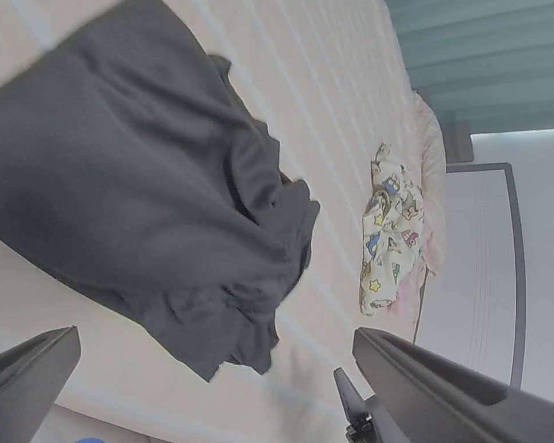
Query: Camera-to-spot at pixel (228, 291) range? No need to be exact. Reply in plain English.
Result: Its depth is about 239 millimeters.
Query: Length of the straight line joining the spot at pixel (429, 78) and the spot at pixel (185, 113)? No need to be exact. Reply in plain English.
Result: That's roughly 1862 millimeters.
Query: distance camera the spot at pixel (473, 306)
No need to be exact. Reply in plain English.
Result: Somewhere near 1198 millimeters.
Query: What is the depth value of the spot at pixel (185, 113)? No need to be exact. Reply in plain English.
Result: Roughly 190 millimeters from the viewpoint.
